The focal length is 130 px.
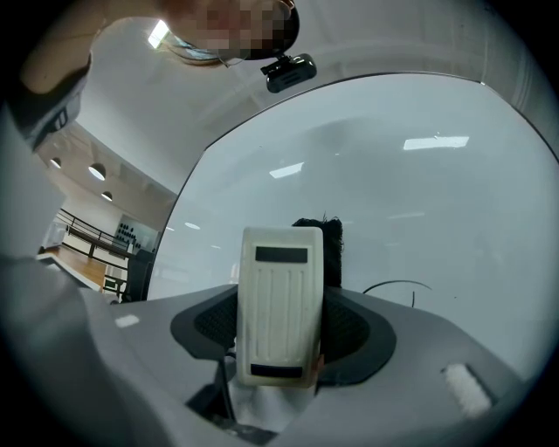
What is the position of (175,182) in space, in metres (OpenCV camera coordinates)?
(-1.949, -0.738, 2.017)

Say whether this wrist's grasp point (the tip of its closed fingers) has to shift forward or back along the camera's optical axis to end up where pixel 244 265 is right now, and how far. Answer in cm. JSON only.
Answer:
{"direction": "back", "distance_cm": 2.8}

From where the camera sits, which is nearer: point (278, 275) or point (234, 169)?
point (278, 275)

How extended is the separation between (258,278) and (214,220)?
0.629 feet

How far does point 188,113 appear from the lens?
1.254 metres

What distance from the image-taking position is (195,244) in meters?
0.236

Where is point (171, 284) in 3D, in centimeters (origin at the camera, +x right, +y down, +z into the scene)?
(-25.5, 14.7, 23.9)

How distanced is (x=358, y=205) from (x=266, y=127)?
0.298 m

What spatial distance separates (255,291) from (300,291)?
0.027 metres

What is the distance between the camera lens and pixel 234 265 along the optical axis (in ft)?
0.536

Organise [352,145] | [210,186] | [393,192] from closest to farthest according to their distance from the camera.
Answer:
[393,192] < [352,145] < [210,186]

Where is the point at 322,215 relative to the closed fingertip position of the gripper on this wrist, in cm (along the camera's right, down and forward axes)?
(5.0, -6.0, 2.4)

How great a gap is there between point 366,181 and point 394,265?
0.279ft

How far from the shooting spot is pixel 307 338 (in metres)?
0.067

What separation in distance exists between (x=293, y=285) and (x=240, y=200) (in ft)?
0.560

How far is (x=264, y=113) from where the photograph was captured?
14.25 inches

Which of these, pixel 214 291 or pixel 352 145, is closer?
pixel 214 291

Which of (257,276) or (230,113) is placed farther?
(230,113)

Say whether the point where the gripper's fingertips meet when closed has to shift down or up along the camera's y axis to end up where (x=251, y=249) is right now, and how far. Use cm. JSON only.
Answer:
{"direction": "up", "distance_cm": 3.5}

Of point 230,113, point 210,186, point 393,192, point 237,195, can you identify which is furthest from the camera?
point 230,113

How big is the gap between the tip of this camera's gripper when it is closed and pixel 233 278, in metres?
0.076

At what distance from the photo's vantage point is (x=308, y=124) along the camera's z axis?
205mm

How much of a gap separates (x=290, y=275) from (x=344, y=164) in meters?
0.136

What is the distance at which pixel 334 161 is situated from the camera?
0.486 ft

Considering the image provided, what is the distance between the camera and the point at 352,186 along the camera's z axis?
125mm

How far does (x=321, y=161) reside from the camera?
0.515ft

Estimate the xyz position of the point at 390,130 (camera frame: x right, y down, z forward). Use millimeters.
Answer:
(144, -119, 121)
